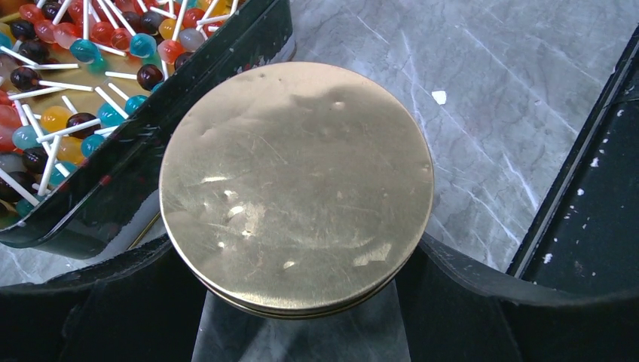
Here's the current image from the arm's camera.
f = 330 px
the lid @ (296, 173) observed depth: 9.6 cm
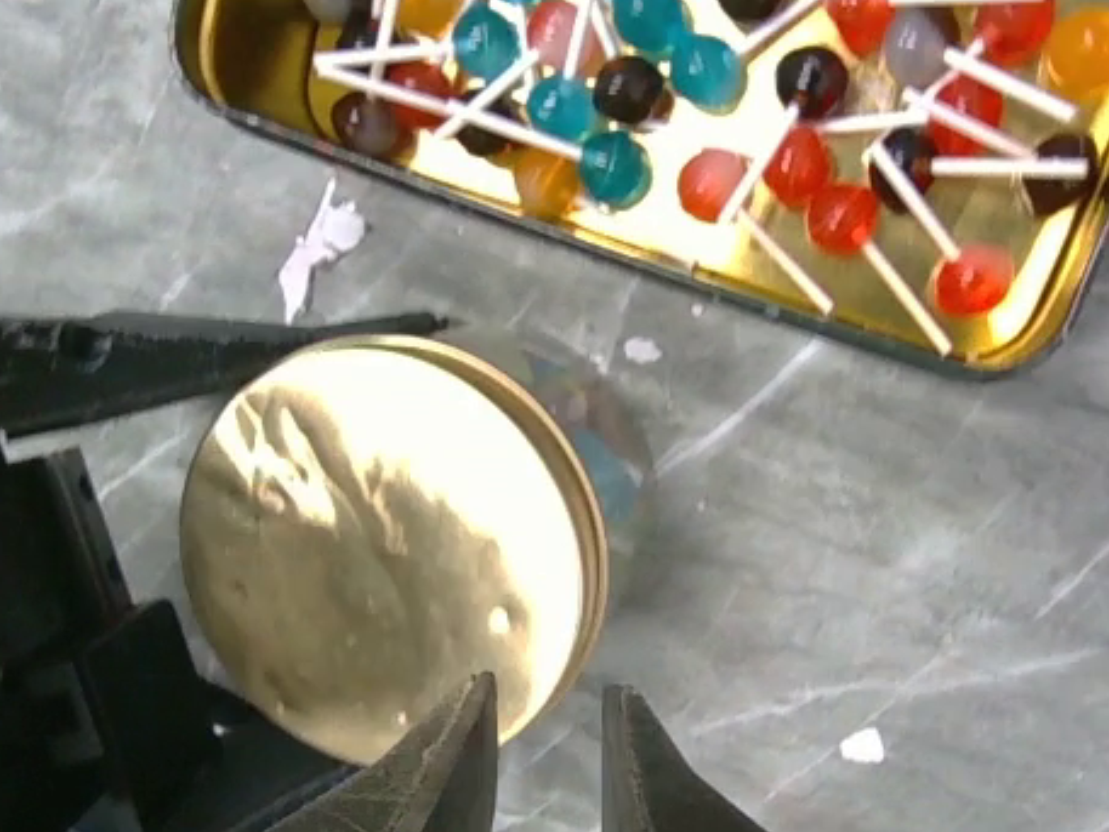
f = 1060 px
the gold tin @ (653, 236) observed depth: 22.7 cm
